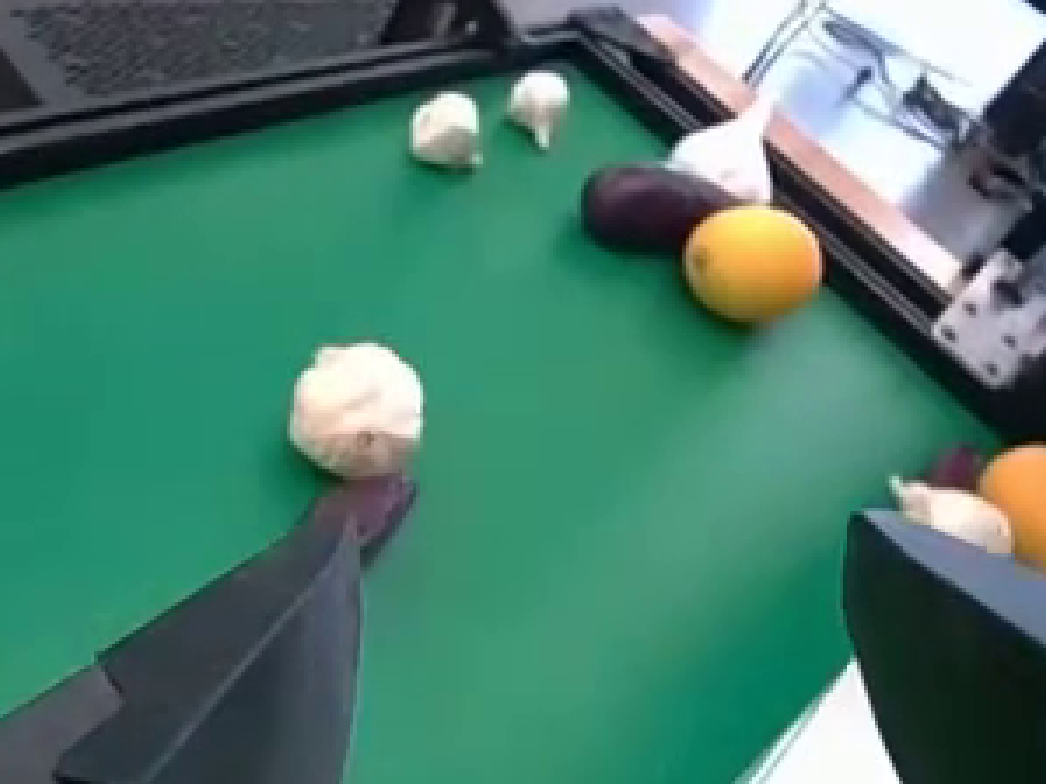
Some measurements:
Within the camera frame, is the small dark purple vegetable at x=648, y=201 situated up or down from the whitish garlic-like bulb at x=355, y=411? up
Without touching the camera, which way should the whitish garlic-like bulb at x=355, y=411 be moved sideways so that it's centred horizontally in the frame? right
From the camera's view, to reach the whitish garlic-like bulb at x=355, y=411, which way must the small dark purple vegetable travel horizontally? left
With the small dark purple vegetable as reference, answer right or left: where is the garlic bulb at x=449, y=120 in the image? left
Judging by the image, which way, down or up, should the garlic bulb at x=449, y=120 go to reach the whitish garlic-like bulb at x=355, y=411? down
